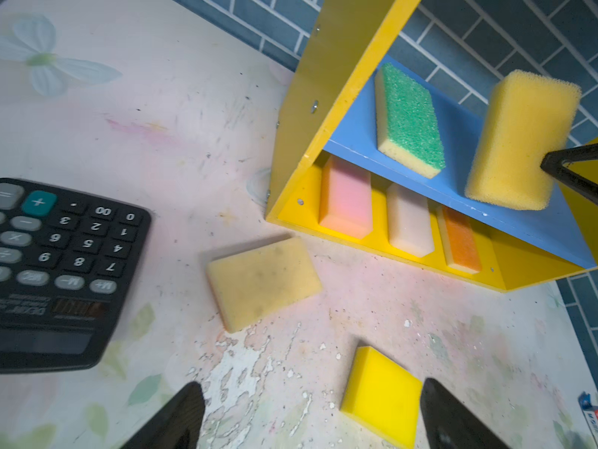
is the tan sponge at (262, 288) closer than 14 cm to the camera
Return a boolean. false
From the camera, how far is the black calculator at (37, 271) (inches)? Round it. 8 in
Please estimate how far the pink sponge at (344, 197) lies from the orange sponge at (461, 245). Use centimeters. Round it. 26 cm
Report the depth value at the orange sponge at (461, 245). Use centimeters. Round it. 44 cm
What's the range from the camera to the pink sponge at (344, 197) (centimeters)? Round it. 35 cm
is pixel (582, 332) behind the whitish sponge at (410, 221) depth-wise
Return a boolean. true
